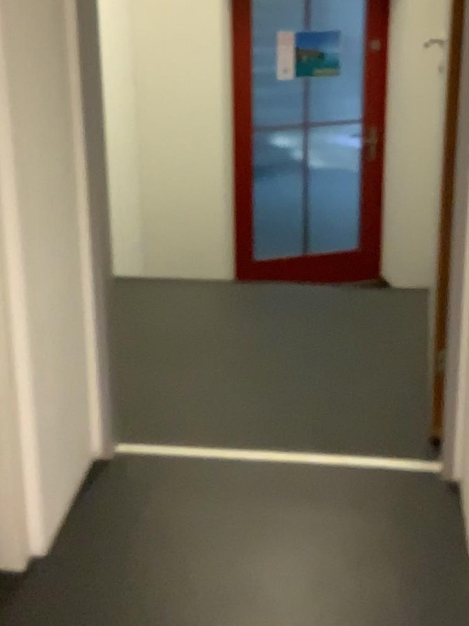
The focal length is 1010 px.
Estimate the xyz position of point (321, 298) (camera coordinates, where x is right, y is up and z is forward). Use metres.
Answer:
(0.34, 0.06, 3.93)

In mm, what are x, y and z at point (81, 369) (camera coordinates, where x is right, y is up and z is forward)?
(-406, -147, 2709)

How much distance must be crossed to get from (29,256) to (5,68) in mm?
431

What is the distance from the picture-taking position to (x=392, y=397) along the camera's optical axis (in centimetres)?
318

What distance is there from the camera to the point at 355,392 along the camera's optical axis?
3209 millimetres

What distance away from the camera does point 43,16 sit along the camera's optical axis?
2215 millimetres

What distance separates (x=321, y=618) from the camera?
2.27 m

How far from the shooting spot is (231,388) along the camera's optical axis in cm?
325

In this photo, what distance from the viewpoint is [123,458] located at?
2.85 meters

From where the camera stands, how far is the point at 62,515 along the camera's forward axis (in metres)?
2.61

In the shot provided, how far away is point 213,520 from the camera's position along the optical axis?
8.53 ft

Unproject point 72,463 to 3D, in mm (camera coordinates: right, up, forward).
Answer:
(-433, -397, 2748)

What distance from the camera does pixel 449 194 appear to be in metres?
2.58
